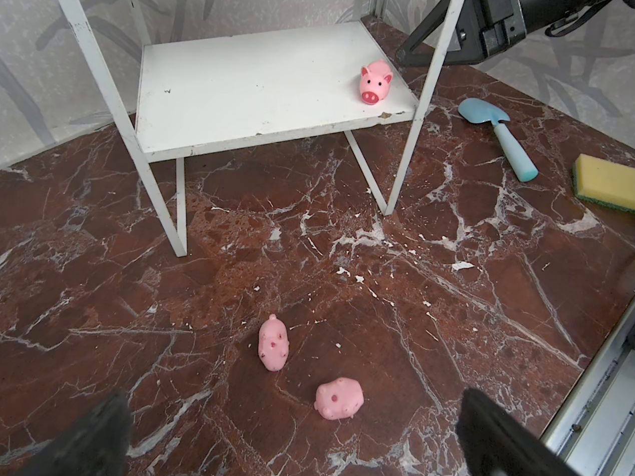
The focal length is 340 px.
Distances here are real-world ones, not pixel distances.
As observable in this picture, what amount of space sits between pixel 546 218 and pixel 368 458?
0.388m

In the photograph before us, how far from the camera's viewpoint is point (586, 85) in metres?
0.653

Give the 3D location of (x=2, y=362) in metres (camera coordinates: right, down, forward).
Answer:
(-0.342, 0.125, 0.349)

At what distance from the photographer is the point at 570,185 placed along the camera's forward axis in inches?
20.99

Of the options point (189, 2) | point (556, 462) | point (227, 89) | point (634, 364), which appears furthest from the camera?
point (189, 2)

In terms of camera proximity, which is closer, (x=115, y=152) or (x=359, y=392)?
(x=359, y=392)

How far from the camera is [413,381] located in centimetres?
36.8

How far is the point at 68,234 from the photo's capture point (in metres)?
0.439

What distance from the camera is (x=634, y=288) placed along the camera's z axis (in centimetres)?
44.2

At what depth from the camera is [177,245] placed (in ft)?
1.338

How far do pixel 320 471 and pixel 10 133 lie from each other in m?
0.649

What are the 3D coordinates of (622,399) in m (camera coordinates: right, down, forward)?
(0.304, 0.150, 0.371)

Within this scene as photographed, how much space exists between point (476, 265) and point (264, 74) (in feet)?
1.125

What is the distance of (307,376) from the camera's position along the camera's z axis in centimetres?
36.3

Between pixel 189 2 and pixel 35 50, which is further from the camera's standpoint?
pixel 189 2

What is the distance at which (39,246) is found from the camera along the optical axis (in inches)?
16.83

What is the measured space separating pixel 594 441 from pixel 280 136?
40.3 centimetres

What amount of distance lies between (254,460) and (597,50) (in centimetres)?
80.2

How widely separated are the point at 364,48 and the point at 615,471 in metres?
0.475

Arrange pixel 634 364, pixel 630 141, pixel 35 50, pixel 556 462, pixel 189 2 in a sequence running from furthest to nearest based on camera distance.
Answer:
1. pixel 630 141
2. pixel 189 2
3. pixel 35 50
4. pixel 634 364
5. pixel 556 462

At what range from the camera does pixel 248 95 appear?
1.155ft

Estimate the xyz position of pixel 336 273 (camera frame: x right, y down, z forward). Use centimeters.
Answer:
(2.2, 4.0, 43.1)

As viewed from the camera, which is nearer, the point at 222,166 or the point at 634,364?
the point at 634,364
